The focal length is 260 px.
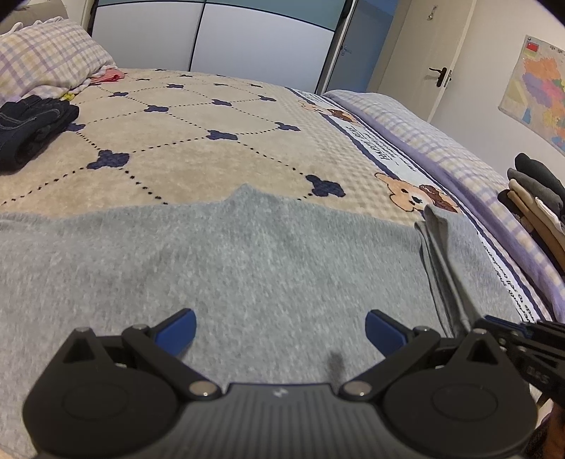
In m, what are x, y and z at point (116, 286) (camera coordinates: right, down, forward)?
(-0.106, 0.025, 0.145)

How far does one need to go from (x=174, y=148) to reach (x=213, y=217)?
191mm

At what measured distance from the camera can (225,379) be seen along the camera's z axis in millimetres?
136

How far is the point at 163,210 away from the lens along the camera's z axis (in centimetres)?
21.3

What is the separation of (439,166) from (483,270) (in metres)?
0.49

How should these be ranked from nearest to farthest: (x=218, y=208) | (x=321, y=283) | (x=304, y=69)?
(x=321, y=283) < (x=218, y=208) < (x=304, y=69)

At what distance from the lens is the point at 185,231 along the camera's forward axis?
207 millimetres

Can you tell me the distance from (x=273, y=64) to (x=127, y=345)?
1.80 metres

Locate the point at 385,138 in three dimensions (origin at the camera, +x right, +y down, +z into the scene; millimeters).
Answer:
(370, -390, 823)

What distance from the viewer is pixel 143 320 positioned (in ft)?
0.47

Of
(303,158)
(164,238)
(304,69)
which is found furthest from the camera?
(304,69)

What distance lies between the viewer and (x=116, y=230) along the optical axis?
18.7 cm

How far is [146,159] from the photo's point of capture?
0.30 meters

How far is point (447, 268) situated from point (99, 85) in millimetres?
1031

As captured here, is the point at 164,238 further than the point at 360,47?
No

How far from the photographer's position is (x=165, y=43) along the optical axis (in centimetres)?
114.9

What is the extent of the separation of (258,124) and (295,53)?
1.30 meters

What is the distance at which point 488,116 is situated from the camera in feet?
4.00

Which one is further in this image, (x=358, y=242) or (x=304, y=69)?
(x=304, y=69)

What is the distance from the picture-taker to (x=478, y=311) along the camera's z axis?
0.671ft

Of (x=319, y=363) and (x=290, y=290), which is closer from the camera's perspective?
(x=319, y=363)

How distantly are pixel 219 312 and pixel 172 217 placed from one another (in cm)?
9.7

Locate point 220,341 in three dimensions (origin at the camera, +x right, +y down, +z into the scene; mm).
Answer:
(-37, 58, 154)
